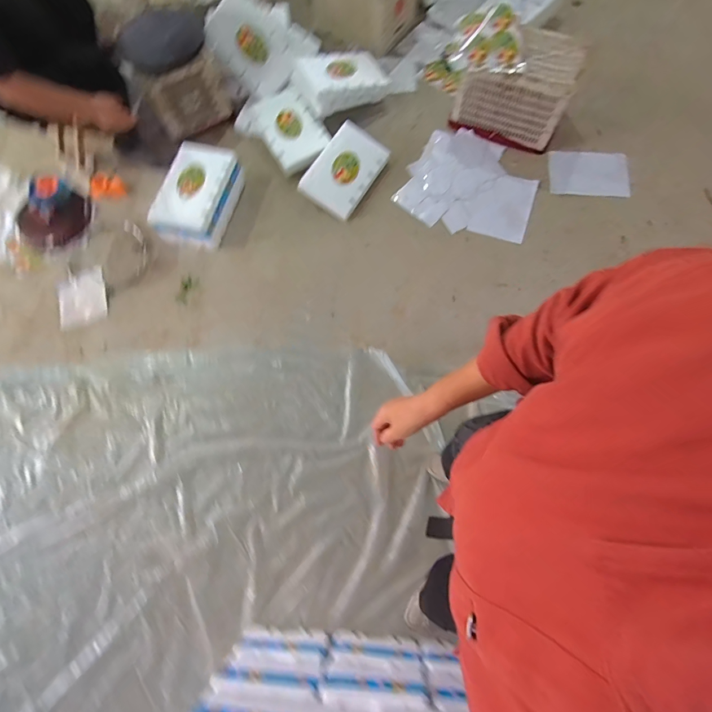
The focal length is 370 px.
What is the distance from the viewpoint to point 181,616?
115.5 centimetres

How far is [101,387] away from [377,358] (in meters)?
1.038

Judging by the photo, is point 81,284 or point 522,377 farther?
point 81,284

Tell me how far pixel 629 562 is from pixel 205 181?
64.97 inches

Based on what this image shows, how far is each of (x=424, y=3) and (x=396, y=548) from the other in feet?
7.427

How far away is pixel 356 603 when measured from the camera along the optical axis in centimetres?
113.7

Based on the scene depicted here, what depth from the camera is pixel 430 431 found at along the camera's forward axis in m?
1.292

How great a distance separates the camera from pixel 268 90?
1.590 m

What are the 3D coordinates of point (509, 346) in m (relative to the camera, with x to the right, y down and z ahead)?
(0.181, -0.011, 0.433)

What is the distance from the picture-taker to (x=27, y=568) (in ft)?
3.943

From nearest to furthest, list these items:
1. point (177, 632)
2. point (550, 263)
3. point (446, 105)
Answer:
point (177, 632)
point (550, 263)
point (446, 105)

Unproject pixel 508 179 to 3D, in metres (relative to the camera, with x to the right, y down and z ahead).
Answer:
(0.632, -0.732, 1.527)

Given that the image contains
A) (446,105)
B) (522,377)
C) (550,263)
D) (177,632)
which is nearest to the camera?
(522,377)

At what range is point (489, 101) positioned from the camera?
1442mm

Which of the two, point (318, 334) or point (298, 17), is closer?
point (318, 334)

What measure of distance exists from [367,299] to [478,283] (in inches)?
17.11

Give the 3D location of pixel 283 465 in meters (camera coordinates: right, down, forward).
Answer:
(-0.252, 0.381, 1.281)

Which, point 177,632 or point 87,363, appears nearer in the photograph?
point 177,632

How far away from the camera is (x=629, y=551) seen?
0.159 metres

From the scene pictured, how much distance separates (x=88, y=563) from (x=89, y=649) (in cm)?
24.3

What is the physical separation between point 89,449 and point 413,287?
133.7 cm

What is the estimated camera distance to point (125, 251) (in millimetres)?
1507

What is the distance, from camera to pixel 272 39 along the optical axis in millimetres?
1519
